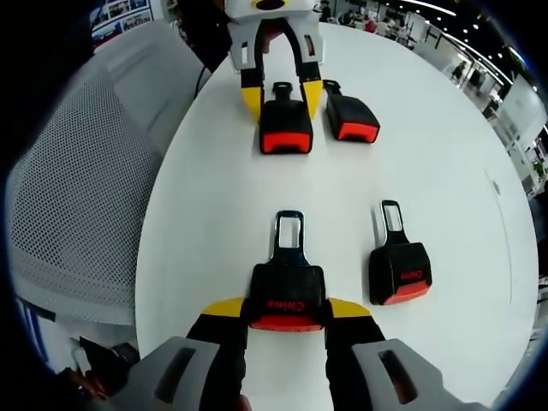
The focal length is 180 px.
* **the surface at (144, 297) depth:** 5.0 in
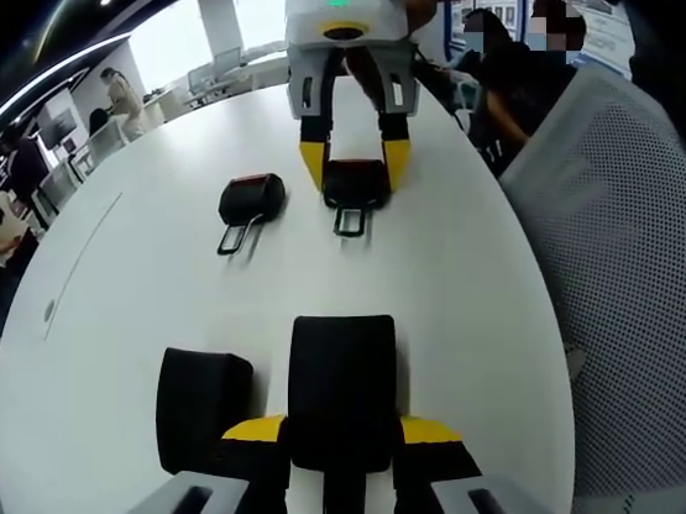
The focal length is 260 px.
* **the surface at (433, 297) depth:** 6.3 in
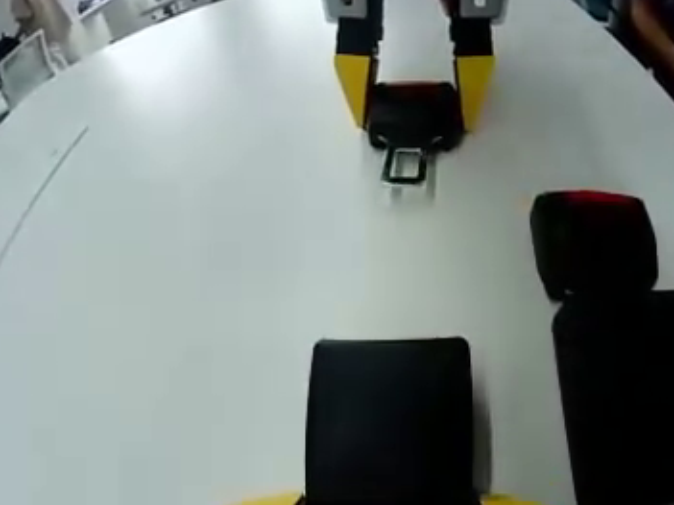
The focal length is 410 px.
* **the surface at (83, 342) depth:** 7.5 in
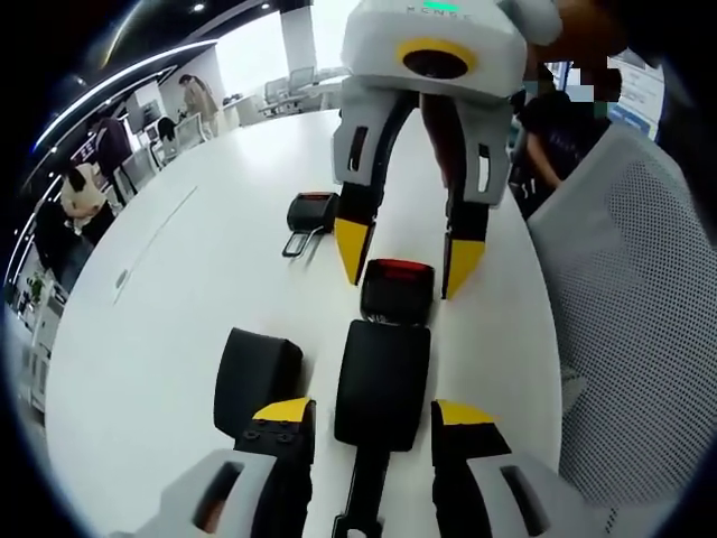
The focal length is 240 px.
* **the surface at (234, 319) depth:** 7.4 in
